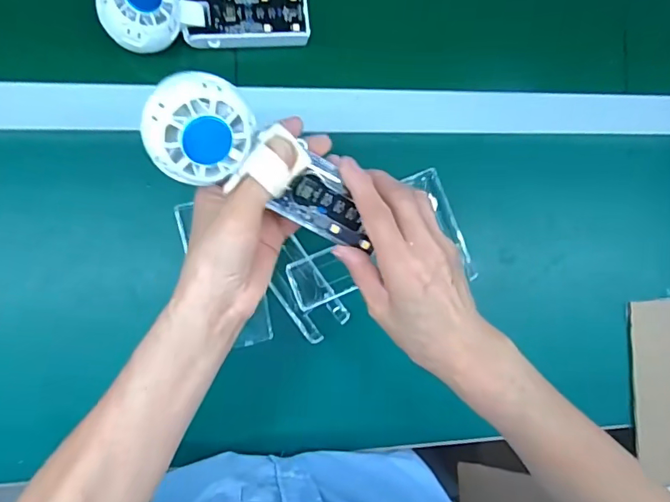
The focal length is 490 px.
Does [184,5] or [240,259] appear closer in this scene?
[240,259]

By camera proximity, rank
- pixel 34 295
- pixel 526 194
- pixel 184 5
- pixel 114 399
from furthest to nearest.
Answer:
pixel 34 295 > pixel 526 194 > pixel 184 5 > pixel 114 399

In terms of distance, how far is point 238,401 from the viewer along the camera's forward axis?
430mm

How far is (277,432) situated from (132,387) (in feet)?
0.623

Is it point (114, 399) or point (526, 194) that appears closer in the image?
point (114, 399)

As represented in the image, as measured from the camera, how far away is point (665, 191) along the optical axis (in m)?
0.507

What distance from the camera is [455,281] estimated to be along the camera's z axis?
306 millimetres

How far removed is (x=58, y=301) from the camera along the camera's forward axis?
0.576 metres

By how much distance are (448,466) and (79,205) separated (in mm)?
552

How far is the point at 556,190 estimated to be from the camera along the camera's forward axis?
0.477 meters

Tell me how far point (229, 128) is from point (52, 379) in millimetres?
465

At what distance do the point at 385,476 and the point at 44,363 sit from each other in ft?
1.379

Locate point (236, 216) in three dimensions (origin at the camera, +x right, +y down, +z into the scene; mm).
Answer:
(-57, -20, 282)

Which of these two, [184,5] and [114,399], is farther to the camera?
[184,5]

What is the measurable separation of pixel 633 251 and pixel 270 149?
410mm

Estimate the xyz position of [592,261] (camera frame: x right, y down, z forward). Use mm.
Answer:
(259, 10, 490)

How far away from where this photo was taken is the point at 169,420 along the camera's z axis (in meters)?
0.289

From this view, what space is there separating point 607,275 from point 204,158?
0.422 meters

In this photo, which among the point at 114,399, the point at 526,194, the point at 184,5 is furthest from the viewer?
the point at 526,194

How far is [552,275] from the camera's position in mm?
486

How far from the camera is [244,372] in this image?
0.432 metres

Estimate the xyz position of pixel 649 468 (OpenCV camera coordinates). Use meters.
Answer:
(0.318, 0.220, 0.492)

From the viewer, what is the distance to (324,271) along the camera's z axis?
17.31 inches
